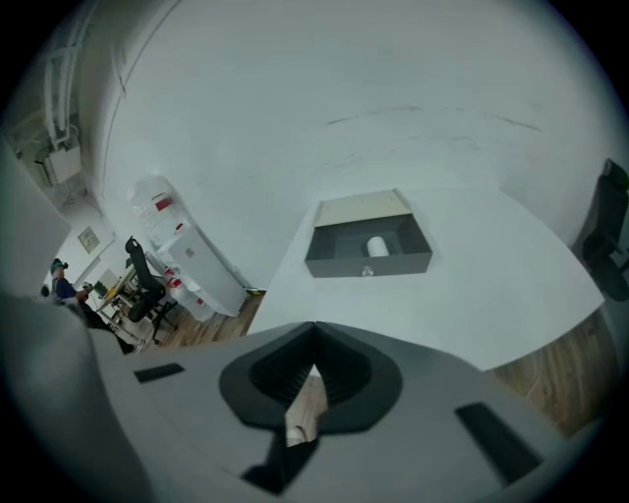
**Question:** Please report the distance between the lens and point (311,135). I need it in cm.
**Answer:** About 44.8 cm.

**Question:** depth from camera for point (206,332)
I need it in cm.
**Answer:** Maybe 103.3 cm.

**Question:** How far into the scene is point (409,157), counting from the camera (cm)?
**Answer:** 41.9 cm.

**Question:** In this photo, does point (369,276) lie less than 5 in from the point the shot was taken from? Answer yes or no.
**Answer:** No

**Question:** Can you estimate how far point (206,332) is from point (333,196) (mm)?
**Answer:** Around 1453 mm, point to point.

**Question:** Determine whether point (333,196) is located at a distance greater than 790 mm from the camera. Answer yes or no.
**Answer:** No

